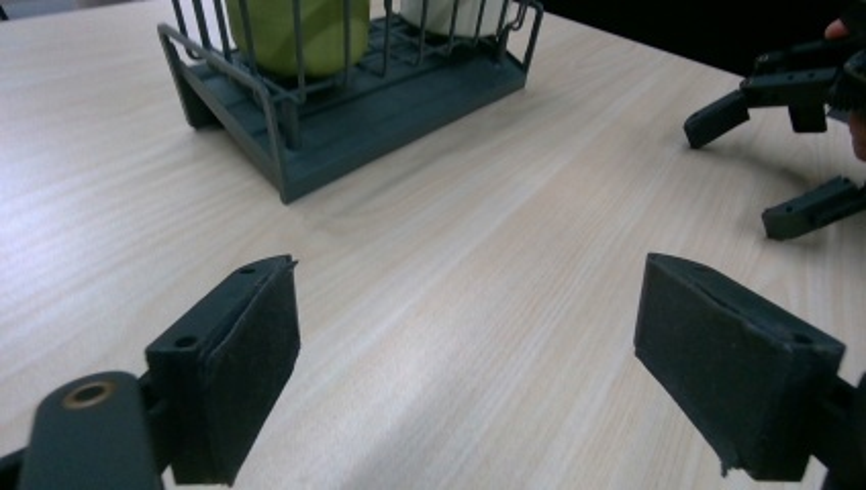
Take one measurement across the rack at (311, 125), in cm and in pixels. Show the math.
True size ~ 19.8 cm
Edges: (182, 102), (489, 102)
Size in pixels = 489 - 182 = 307 px
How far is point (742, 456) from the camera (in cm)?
6.9
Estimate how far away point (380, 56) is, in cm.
29.4
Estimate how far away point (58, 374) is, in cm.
14.9
